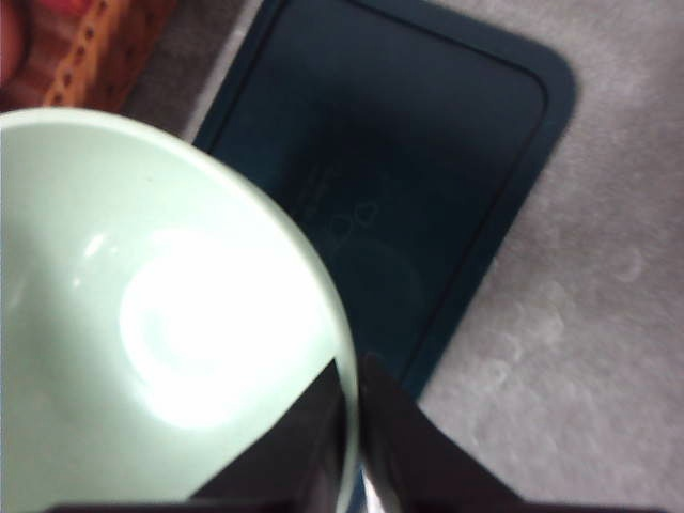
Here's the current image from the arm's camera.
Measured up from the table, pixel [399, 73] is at 0.0 centimetres.
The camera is 22.9 centimetres above the table.
